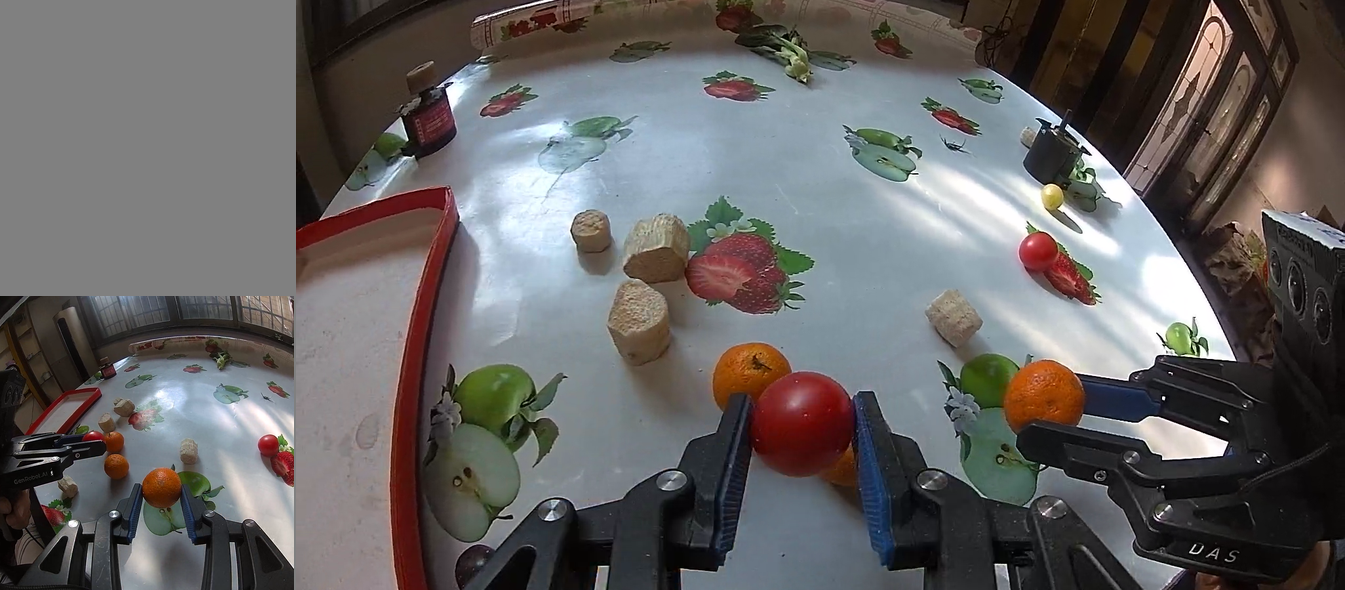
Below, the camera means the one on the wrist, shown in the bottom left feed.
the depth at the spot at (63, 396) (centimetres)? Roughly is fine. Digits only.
46
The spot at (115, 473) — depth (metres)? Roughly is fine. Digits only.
0.18
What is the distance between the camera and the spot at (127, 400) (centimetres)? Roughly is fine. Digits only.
28
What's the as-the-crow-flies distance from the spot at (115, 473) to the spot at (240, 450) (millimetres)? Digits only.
177
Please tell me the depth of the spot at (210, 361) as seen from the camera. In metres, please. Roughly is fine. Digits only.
0.42
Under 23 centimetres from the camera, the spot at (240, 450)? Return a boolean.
true
